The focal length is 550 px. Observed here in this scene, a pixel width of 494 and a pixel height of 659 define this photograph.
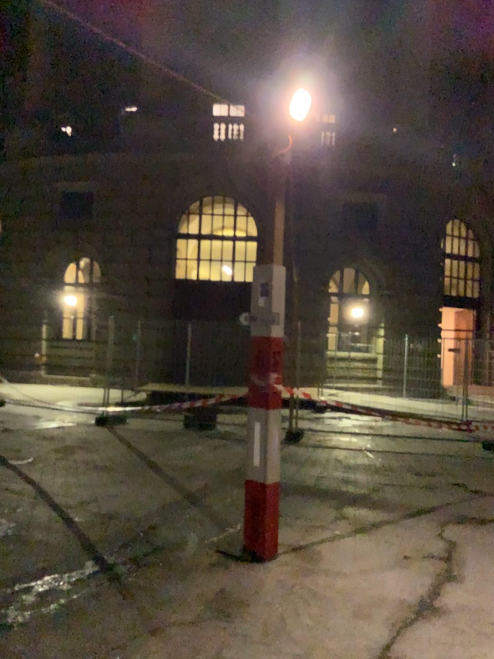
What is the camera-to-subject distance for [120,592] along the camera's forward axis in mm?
3086

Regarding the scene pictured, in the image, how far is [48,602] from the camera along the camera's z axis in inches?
114

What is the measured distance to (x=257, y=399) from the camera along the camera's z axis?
3816 mm

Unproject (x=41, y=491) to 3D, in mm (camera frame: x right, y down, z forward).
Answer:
(-1802, 1490, 4855)

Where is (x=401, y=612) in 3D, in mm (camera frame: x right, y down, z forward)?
(853, 1593, 3029)

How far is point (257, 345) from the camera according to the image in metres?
3.79

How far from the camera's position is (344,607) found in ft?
10.0

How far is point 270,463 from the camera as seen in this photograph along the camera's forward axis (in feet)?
12.6

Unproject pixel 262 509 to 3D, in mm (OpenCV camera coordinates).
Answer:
(112, 1276, 3758)

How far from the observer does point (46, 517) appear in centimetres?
422

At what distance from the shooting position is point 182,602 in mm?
3010

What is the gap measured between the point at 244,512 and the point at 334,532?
3.25ft

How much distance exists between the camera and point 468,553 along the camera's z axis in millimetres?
4051

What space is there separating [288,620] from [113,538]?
5.13 feet
